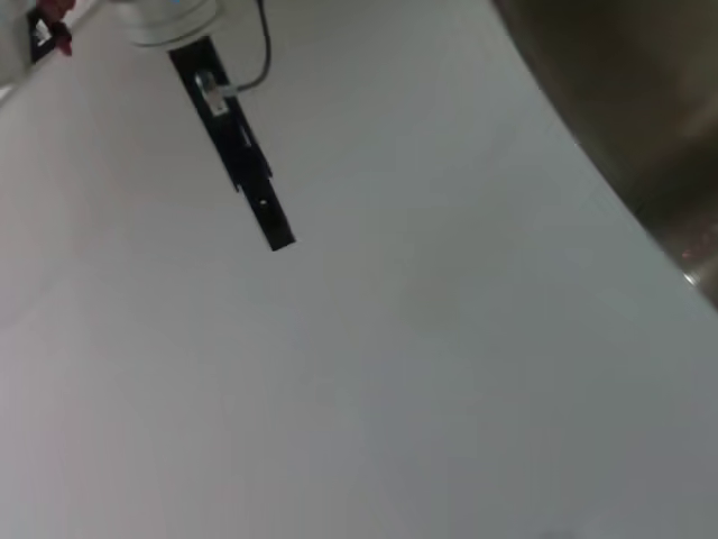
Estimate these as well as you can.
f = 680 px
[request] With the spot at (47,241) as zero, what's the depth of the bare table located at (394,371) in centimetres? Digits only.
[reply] -11.2
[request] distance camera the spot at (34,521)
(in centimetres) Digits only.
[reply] 65.4
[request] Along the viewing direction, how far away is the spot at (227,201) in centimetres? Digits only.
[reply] 63.4
